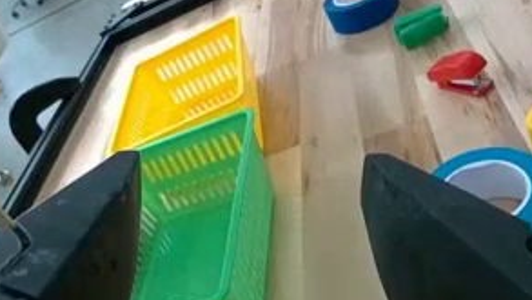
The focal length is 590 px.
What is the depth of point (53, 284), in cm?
6.3
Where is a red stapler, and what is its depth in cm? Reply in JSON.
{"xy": [456, 71], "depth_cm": 37.1}
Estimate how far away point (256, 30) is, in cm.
63.9
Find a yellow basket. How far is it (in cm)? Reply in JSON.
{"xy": [191, 84], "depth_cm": 54.8}
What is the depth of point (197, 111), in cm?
53.2
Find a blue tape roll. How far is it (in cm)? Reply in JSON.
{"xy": [360, 6], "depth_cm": 50.0}
